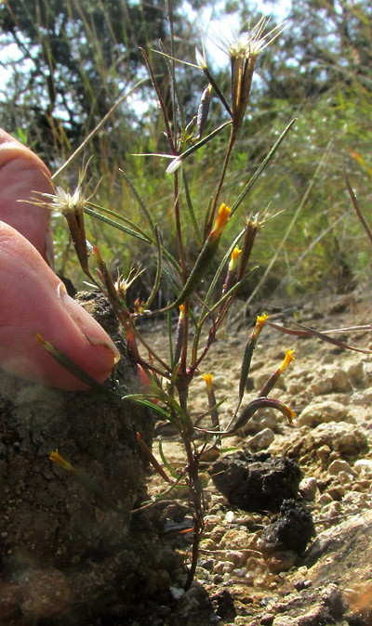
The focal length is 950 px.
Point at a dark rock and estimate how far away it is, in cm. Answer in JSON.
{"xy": [257, 480], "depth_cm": 19.2}
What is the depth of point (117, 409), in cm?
17.6
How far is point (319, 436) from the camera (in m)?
0.21
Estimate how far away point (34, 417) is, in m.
0.17
